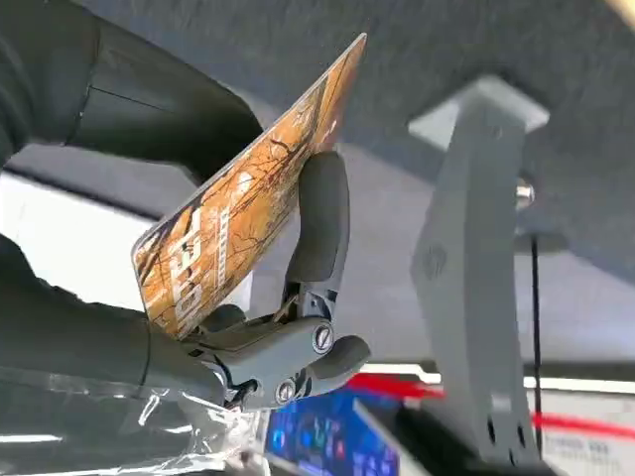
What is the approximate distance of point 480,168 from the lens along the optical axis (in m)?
1.227

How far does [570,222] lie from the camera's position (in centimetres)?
199.8

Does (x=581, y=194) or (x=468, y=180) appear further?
(x=581, y=194)

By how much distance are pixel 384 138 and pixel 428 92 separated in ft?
0.897

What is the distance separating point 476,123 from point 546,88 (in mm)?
209

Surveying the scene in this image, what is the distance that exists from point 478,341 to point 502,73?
2.377ft

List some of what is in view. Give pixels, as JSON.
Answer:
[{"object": "orange-brown patterned card", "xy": [243, 206]}]

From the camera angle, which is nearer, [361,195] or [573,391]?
[361,195]

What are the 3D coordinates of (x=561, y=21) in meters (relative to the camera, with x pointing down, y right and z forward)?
(-0.504, 0.562, 1.043)

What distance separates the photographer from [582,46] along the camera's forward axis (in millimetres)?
1101

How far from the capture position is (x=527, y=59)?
1.161 m

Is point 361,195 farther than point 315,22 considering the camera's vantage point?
Yes

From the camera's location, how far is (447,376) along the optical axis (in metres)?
1.035

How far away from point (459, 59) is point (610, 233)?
4.501 ft

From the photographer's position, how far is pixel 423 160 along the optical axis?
165.7cm

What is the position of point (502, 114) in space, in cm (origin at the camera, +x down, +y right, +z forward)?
(-36.4, 54.1, 131.2)

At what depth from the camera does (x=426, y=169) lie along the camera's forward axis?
67.47 inches

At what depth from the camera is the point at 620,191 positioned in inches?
67.70
